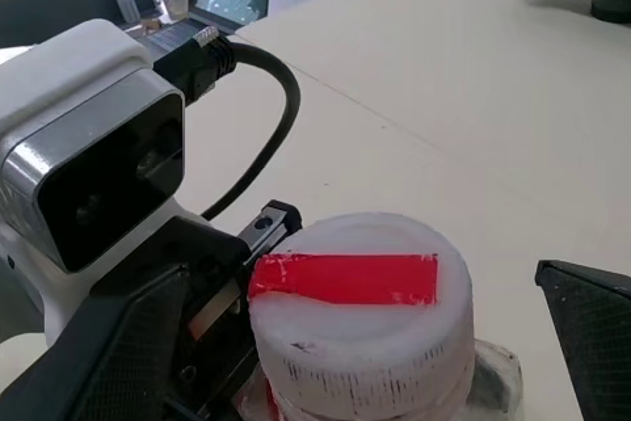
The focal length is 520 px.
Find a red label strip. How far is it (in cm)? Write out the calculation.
Position in the image: (343, 280)
Opposite edges: (252, 278), (436, 280)
Size in pixels = √((436 - 252)² + (280 - 278)²) = 184 px
True size ≈ 3.7 cm
Distance from the camera = focal length × true size / size in pixels = 520 × 3.7 / 184 = 10.5 cm
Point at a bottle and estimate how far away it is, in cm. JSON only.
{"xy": [375, 382], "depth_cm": 8.9}
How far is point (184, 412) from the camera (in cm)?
13.6
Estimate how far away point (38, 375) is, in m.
0.062
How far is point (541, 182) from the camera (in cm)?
37.5
